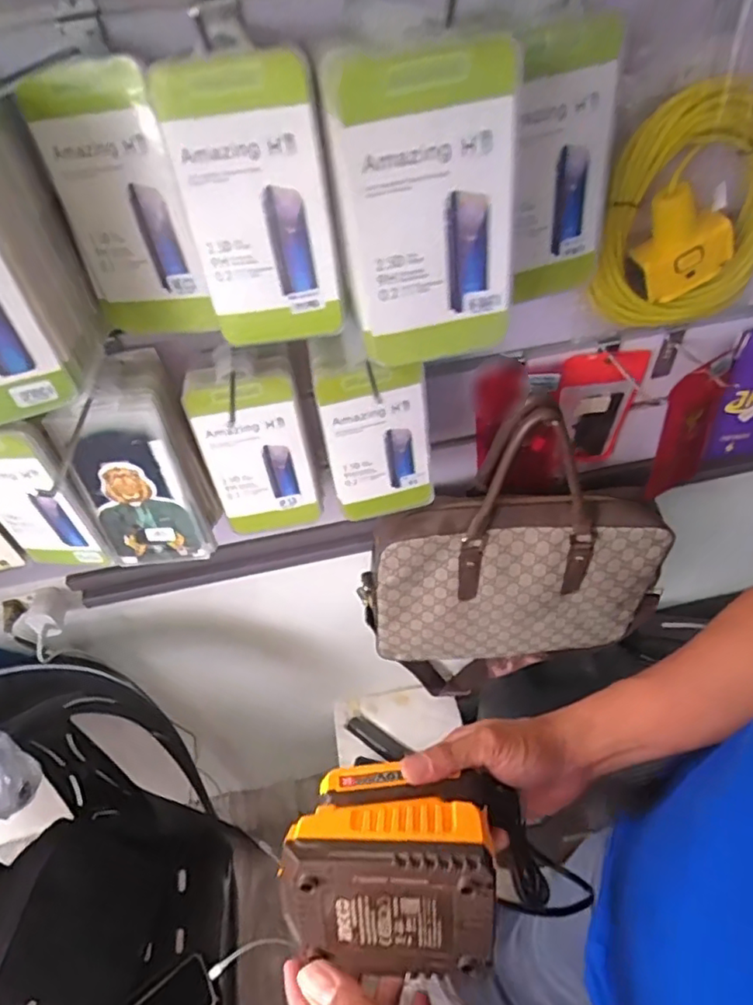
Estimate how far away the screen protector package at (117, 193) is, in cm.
40.0
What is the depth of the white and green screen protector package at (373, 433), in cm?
53.3
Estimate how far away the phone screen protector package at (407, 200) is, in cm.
33.8
